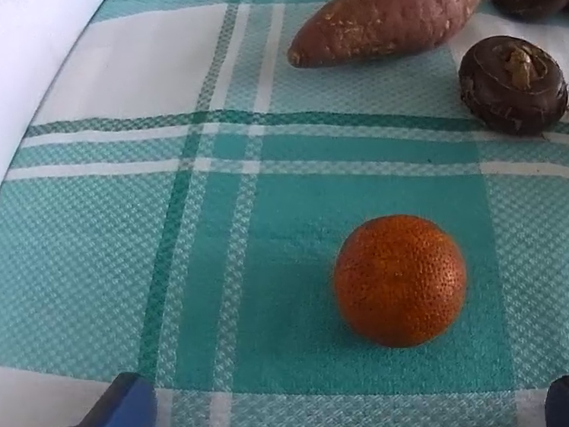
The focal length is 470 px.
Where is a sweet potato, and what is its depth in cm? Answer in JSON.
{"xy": [390, 10], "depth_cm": 15.8}
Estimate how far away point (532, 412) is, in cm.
11.3
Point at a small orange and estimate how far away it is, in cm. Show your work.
Location: (399, 280)
Endpoints: (332, 280), (466, 280)
Apparent size = 466 - 332 = 134 px
Actual size ~ 3.2 cm
Distance from the camera = focal length * actual size / apparent size = 470 * 3.2 / 134 = 11.2 cm
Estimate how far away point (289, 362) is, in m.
0.119
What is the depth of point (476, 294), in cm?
13.0
